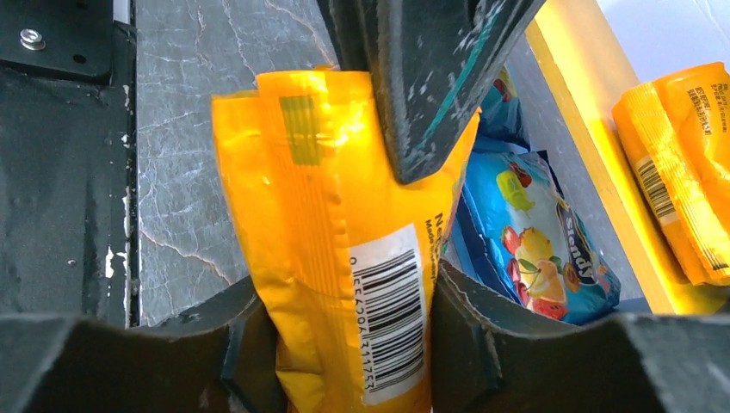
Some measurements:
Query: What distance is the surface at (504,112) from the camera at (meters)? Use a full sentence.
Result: In camera coordinates, the surface at (504,112) has a depth of 0.387 m.
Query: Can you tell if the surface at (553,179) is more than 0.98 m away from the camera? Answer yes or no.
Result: no
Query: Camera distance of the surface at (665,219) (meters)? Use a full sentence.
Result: The depth of the surface at (665,219) is 0.231 m.
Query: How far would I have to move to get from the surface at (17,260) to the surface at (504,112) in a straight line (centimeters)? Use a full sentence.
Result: The vector from the surface at (17,260) to the surface at (504,112) has a length of 39.5 cm.
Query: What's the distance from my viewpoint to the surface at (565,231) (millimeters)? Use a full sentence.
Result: The distance from the camera to the surface at (565,231) is 361 mm.
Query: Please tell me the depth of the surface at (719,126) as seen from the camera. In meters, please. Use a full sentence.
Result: The camera is separated from the surface at (719,126) by 0.218 m.
